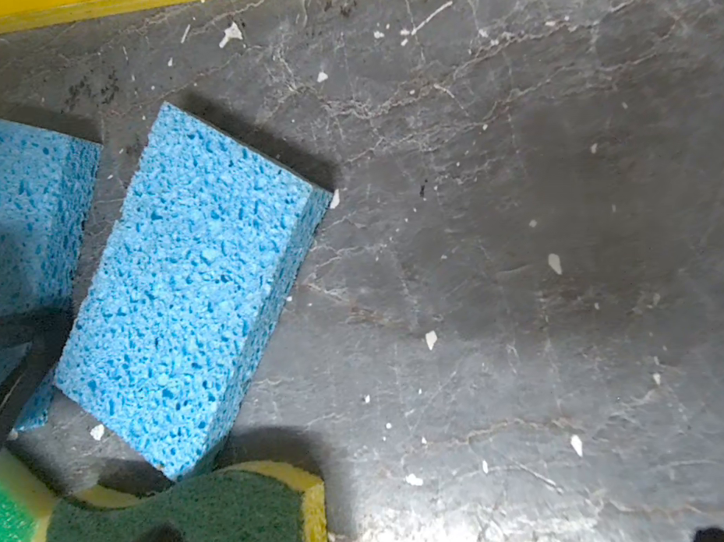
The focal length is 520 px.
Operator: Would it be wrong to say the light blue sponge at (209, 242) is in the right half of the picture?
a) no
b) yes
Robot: b
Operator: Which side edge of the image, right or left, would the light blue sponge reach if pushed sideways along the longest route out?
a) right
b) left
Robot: a
